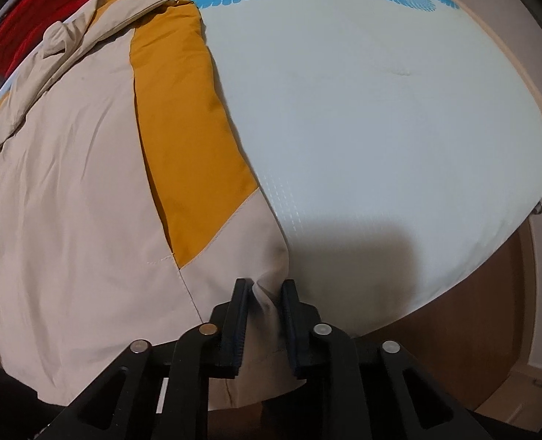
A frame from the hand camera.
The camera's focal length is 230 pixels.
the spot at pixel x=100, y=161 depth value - 6.5 inches
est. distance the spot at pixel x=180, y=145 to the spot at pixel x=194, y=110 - 1.3 inches
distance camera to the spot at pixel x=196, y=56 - 6.8 inches
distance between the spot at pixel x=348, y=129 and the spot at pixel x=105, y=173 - 8.5 inches
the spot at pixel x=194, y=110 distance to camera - 6.3 inches
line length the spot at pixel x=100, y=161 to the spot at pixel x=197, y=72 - 4.9 inches
